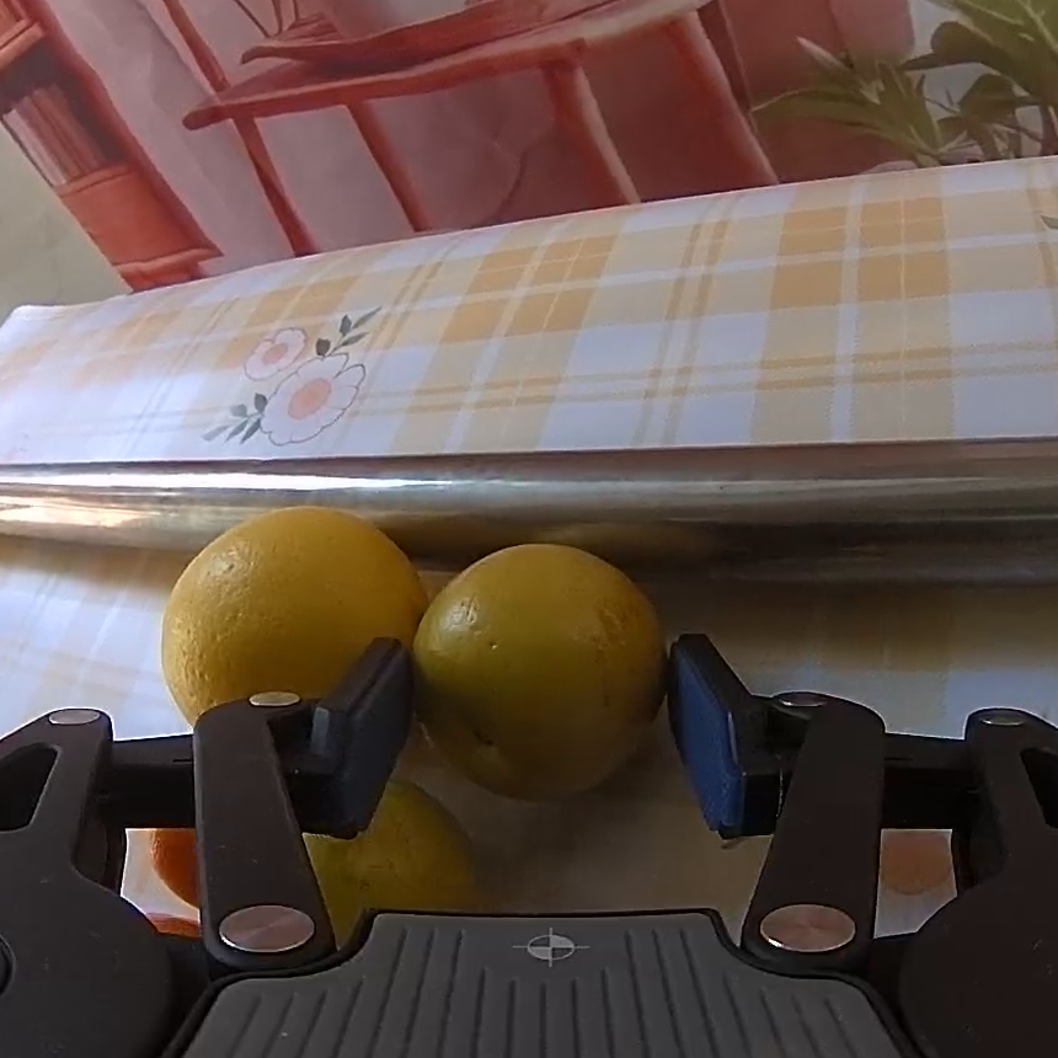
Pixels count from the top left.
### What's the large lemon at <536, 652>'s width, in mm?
39 millimeters

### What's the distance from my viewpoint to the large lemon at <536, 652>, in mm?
129 millimeters

